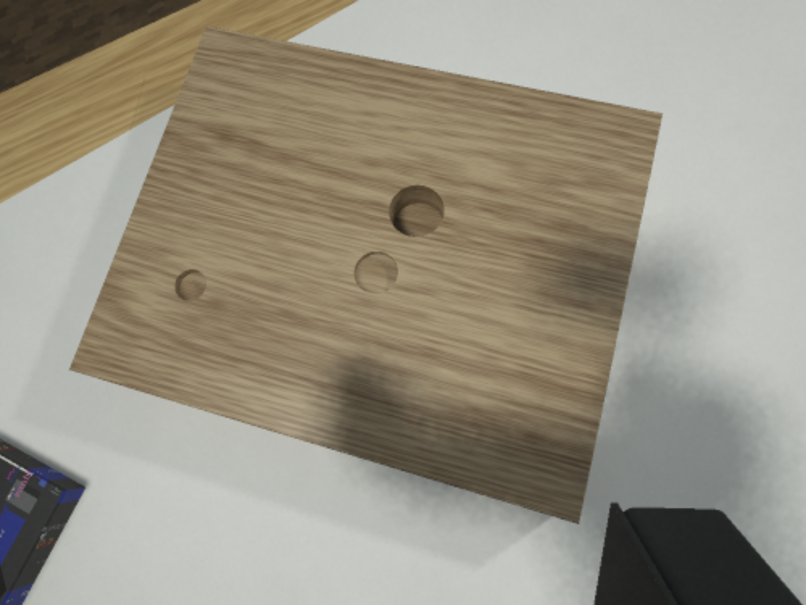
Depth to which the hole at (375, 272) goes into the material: 0.4 cm
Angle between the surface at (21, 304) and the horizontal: 0°
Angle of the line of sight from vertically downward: 14°
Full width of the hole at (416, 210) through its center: 2.4 cm
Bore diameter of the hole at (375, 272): 1.9 cm
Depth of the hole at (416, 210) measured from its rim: 2.0 cm
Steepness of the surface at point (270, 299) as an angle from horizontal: 0°
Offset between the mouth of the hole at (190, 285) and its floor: 0.5 cm
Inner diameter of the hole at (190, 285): 1.4 cm
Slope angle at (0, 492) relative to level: 0°
